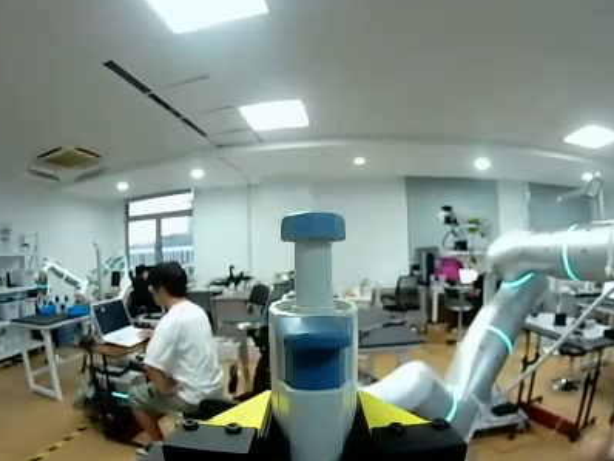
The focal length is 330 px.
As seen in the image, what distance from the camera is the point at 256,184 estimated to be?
539.2cm

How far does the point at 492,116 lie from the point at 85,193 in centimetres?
609.3

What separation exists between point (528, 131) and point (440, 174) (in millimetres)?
2061

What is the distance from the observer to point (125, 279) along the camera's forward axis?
2921 mm

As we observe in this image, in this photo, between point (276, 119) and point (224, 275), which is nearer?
point (276, 119)

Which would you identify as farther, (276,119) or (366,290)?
(366,290)

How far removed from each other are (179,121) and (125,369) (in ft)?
7.849

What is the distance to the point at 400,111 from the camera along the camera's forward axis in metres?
3.106

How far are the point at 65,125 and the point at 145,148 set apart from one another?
1.194 metres

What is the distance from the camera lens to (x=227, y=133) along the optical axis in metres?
3.533

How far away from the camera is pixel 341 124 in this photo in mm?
3452

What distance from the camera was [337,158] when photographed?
4.366 metres

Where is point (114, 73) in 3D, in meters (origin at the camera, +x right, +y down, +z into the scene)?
(-1.399, -1.211, 1.920)

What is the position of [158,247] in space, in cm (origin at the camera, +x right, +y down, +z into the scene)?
(-262.0, 24.4, 536.7)

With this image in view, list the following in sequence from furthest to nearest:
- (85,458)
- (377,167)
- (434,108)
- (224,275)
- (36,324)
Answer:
1. (224,275)
2. (377,167)
3. (434,108)
4. (36,324)
5. (85,458)

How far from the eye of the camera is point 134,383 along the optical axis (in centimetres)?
213.7

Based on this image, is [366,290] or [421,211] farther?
[421,211]

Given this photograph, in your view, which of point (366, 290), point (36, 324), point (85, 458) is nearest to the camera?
point (85, 458)

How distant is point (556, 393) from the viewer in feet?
6.542

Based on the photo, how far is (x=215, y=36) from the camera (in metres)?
1.802

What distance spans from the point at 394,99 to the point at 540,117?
1.665 metres

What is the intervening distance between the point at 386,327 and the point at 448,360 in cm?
180.4

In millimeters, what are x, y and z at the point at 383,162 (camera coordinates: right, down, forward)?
(1084, -990, 4565)
